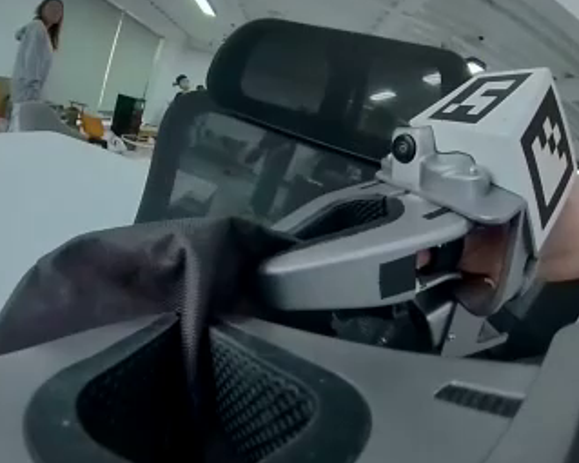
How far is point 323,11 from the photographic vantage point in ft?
9.249

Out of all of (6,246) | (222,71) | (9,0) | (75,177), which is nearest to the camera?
(6,246)

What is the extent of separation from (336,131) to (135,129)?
14.466ft

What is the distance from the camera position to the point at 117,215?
41.2 cm

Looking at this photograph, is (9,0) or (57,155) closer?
(57,155)

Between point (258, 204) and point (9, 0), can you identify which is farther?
point (9, 0)

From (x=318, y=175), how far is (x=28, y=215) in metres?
0.430

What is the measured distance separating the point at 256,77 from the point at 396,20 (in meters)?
2.864

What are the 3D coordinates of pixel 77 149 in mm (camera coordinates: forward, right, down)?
(603, -602, -228)

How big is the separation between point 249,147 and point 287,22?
0.192 metres

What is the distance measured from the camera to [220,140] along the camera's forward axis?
1.272 feet

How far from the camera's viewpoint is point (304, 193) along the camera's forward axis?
0.383m

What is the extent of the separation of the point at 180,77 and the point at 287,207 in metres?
3.944

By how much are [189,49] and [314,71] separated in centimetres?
494.7

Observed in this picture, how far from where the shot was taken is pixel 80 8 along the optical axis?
206.3 cm

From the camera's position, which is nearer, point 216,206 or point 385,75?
point 385,75

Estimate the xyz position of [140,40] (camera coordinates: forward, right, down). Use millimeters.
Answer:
(3588, -2401, -3397)

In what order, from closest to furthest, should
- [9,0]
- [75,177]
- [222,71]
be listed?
[222,71] < [75,177] < [9,0]

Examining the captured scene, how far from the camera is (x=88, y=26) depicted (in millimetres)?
2345

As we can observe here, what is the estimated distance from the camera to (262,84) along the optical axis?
34.3 cm

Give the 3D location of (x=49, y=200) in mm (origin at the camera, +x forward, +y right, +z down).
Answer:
(337, -392, -39)

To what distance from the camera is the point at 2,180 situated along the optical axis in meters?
0.298

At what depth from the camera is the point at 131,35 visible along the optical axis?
10.900 feet
